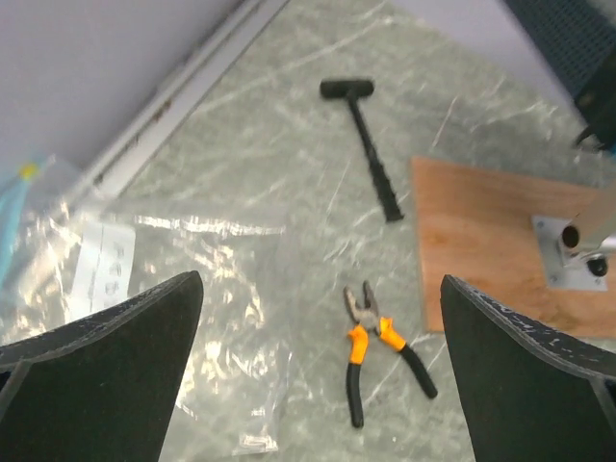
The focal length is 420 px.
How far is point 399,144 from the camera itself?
21.44 inches

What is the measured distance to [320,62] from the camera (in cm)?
56.7

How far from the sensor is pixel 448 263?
0.475m

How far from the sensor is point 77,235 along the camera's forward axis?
408mm

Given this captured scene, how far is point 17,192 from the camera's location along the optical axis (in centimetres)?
39.2

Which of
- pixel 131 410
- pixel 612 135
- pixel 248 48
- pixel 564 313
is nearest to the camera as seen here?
pixel 131 410

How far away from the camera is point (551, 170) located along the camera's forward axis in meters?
0.596

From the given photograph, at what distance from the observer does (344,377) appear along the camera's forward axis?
0.410 metres

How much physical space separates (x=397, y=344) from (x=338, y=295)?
8.0cm

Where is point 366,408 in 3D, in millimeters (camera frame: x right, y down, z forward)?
(58, 175, 403)

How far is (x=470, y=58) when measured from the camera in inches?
25.66

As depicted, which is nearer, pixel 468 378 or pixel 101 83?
pixel 468 378

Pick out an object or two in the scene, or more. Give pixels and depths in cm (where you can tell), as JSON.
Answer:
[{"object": "black hammer", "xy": [381, 181], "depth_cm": 50.0}, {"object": "clear zip-top bag", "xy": [133, 279]}]

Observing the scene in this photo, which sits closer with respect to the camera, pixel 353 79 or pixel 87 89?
pixel 87 89

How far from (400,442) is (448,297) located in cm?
32.3

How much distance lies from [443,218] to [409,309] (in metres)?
0.123

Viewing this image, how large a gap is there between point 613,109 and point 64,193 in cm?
46.4

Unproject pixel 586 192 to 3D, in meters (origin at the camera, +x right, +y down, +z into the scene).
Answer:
(0.410, -0.056, 0.579)
